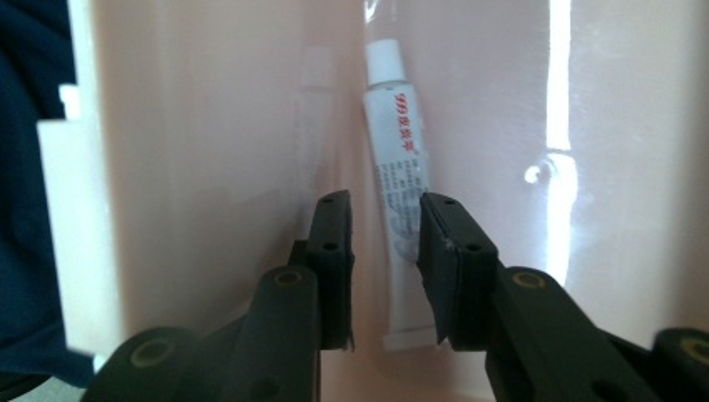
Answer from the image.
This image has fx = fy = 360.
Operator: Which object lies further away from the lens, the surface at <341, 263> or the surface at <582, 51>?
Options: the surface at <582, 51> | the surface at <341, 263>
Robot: the surface at <582, 51>
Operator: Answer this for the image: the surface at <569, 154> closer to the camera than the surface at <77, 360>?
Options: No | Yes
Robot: Yes
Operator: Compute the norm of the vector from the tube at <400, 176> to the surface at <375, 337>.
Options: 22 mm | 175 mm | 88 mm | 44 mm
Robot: 88 mm
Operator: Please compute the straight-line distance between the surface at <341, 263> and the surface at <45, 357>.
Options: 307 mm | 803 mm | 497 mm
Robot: 307 mm
